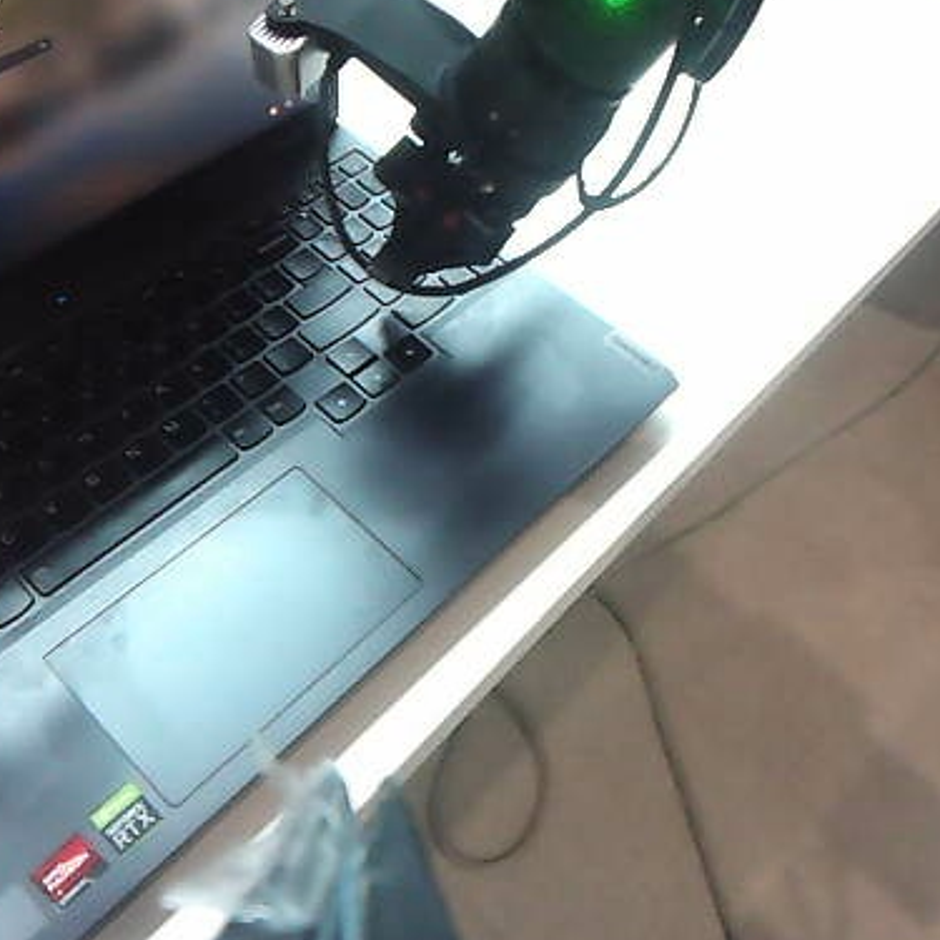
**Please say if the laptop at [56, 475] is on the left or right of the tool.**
left

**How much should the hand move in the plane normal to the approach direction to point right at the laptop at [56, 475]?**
left by 15.9 centimeters and down by 18.3 centimeters

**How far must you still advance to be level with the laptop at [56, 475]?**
31.5 centimeters

